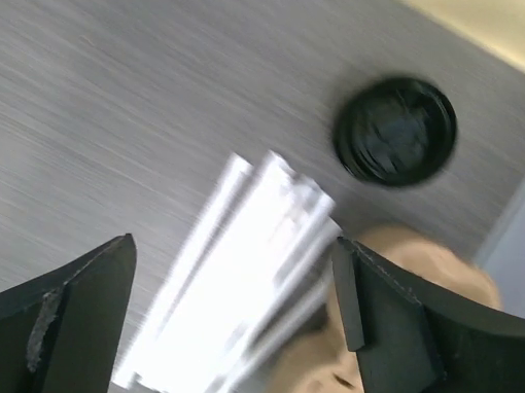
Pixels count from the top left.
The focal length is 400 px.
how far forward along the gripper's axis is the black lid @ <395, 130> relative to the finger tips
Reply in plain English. About 178 mm.
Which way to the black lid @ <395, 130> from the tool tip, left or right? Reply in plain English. Pretty sure it's right.
